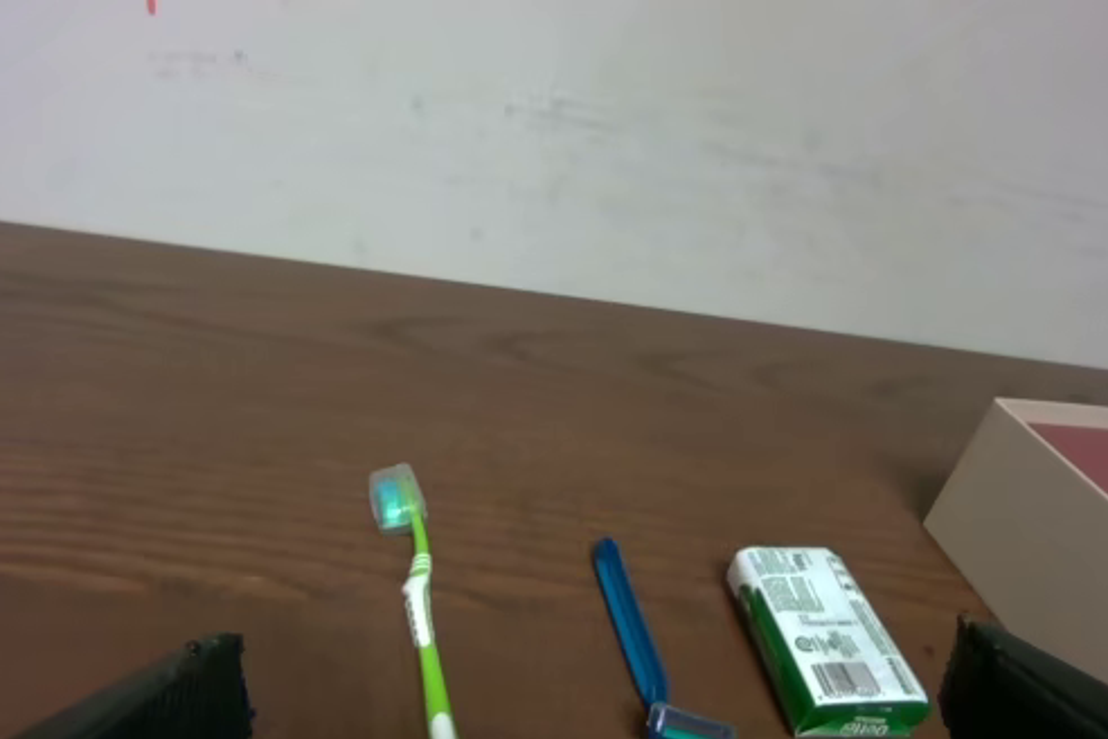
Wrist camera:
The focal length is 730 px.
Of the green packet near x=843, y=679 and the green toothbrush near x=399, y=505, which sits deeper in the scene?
green toothbrush
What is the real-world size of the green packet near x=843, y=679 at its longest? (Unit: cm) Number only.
8.6
